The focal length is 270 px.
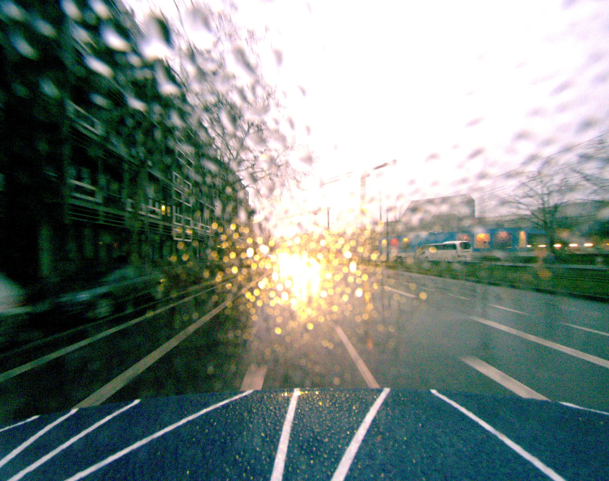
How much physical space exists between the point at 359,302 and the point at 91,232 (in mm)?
17547

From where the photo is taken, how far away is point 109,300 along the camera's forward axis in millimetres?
6875

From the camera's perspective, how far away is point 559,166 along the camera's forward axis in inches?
1365

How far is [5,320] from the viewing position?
436 centimetres

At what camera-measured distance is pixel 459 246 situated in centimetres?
4390

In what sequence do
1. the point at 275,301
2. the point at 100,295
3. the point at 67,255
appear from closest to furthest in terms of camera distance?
the point at 100,295
the point at 275,301
the point at 67,255

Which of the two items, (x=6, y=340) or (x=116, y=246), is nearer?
(x=6, y=340)

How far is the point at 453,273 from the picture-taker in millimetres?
18359

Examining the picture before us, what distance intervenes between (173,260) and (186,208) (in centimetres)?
737

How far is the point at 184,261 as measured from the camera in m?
30.1

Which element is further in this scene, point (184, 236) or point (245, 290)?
point (184, 236)

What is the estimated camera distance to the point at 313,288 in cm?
1256

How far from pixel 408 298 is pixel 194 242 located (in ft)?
101

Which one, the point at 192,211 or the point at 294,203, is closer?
the point at 294,203

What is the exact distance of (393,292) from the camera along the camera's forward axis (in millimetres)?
10616

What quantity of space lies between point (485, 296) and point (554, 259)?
29.6m

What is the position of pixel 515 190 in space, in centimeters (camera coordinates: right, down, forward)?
(2832, -666, 3717)

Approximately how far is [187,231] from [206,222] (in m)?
5.21

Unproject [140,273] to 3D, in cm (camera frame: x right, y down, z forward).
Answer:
(-545, 110, 861)

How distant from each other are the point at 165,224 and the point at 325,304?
66.8 feet

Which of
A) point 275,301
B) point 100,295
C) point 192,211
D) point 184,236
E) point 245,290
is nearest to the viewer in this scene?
point 100,295

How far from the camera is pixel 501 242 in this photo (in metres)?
77.4

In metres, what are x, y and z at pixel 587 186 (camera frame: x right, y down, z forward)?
(34.66, -6.49, 34.15)
